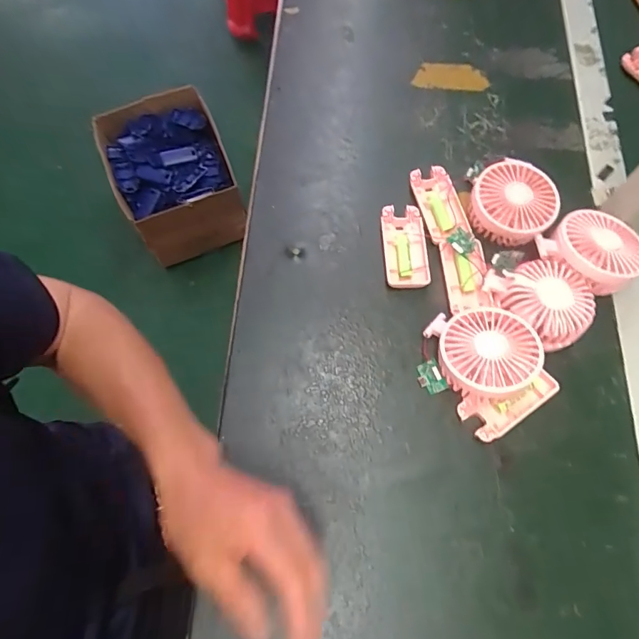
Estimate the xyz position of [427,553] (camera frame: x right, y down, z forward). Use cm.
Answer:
(9.4, 20.3, 37.9)

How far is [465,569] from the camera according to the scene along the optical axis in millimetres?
375

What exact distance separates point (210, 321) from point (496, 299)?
81.8 centimetres

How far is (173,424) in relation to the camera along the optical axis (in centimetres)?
36.6

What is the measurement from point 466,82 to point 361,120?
0.156m

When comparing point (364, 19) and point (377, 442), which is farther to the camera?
point (364, 19)

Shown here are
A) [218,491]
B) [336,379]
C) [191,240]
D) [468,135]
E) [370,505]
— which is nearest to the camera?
[218,491]

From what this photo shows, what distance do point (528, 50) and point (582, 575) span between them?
624 millimetres

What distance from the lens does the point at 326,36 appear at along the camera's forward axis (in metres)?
0.598

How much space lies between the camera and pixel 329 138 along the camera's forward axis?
0.533m

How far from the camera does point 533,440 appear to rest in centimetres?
41.4

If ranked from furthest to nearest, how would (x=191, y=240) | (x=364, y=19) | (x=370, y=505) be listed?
(x=191, y=240) > (x=364, y=19) > (x=370, y=505)

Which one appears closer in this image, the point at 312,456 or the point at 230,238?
the point at 312,456

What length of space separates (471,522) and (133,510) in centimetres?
37.3

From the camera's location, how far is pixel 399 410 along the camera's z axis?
0.423 metres

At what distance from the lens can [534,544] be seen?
0.384m

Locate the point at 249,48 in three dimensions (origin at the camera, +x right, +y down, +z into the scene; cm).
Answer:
(-27.0, -104.2, 168.6)

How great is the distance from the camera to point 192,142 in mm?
1130

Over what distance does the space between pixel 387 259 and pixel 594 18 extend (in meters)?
0.494

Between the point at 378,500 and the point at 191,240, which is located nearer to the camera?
the point at 378,500

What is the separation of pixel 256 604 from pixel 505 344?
0.287 meters

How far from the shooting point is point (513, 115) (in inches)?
22.22

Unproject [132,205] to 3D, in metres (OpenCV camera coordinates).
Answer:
(-0.469, -0.285, 1.099)
